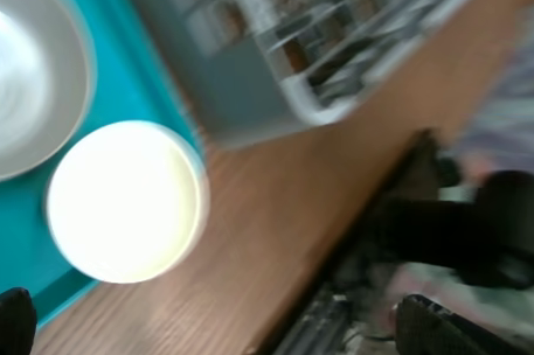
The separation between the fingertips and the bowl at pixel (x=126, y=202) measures 0.100 m.
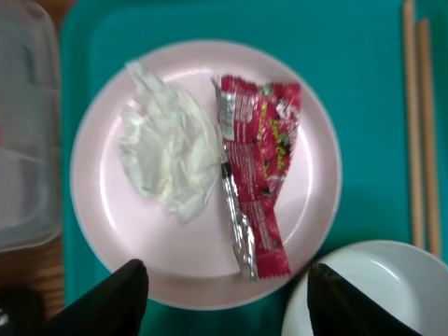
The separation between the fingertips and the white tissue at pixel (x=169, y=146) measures 0.123 m.
